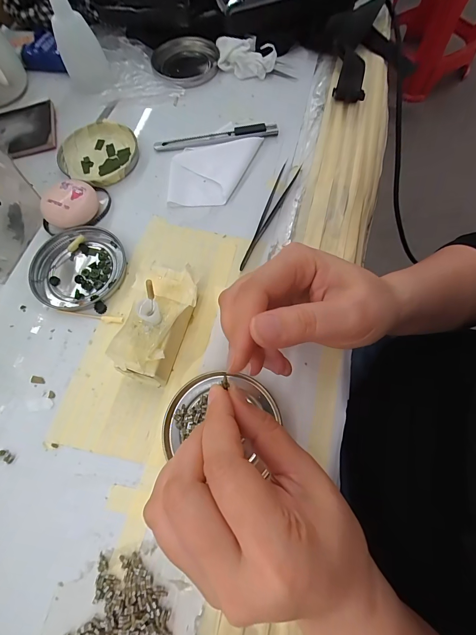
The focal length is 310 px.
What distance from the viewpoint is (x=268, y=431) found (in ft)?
0.50

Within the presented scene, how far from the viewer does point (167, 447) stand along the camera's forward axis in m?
0.21

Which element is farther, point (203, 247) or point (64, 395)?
point (203, 247)

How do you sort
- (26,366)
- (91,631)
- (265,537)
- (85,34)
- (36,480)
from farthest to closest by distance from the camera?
(85,34) → (26,366) → (36,480) → (91,631) → (265,537)

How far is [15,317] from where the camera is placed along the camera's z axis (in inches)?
10.08

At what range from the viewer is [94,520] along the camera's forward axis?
0.20 meters

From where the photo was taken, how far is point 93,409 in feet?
0.74

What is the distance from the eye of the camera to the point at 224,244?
274 mm

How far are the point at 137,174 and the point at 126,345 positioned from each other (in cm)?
19.4

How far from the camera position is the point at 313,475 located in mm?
152

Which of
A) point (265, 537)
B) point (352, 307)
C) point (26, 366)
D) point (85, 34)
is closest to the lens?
point (265, 537)

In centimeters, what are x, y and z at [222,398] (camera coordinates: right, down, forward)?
(-0.8, 4.0, 15.2)

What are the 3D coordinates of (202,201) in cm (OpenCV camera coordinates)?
(-3.4, -11.0, 29.2)

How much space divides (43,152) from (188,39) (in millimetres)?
218

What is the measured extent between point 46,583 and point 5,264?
242mm

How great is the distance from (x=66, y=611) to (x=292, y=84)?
494 mm

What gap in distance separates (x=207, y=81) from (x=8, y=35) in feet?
0.87

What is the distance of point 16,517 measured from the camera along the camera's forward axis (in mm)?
204

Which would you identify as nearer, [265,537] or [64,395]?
[265,537]

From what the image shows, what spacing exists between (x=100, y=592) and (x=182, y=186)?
1.027 ft

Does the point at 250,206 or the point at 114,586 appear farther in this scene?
the point at 250,206

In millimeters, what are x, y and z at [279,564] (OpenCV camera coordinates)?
(15, 87, 109)

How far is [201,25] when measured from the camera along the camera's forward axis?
0.35m
